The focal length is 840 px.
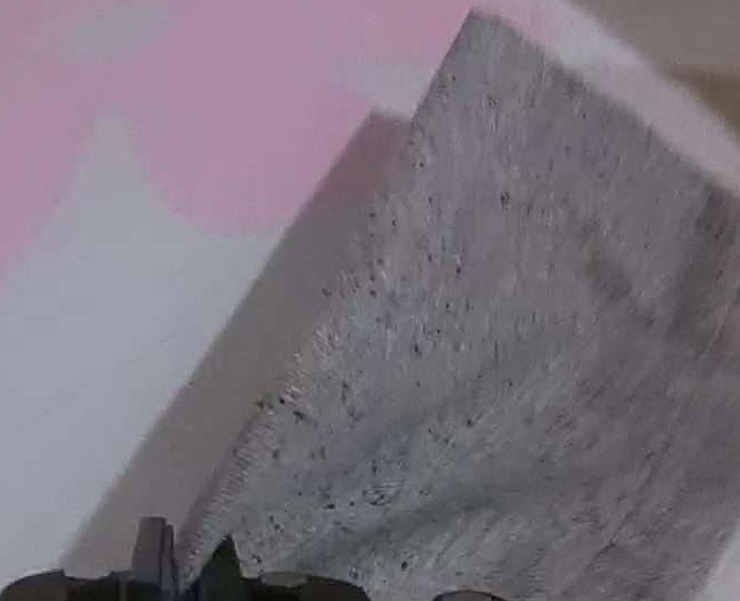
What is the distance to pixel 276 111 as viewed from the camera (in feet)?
0.895

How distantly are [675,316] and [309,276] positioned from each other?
0.335ft

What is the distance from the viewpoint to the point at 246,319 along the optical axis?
0.232m

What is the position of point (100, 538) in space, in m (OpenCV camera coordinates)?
(-0.068, 0.062, 0.202)

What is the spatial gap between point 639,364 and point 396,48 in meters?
0.146

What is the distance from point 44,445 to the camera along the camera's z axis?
0.216m

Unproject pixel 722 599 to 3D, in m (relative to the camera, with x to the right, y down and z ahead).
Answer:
(0.093, 0.073, 0.190)

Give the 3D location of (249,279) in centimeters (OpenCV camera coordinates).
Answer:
(-3.5, -0.6, 24.0)

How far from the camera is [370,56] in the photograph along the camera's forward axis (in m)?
0.284

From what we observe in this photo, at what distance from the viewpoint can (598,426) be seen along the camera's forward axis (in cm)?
18.9

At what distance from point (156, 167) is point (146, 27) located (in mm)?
71

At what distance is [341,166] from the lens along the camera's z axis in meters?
0.260

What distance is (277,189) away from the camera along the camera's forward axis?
0.842ft

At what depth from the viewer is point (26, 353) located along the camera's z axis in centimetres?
23.1

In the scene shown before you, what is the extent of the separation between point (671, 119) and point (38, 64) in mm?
231

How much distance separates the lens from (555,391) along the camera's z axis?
7.57 inches
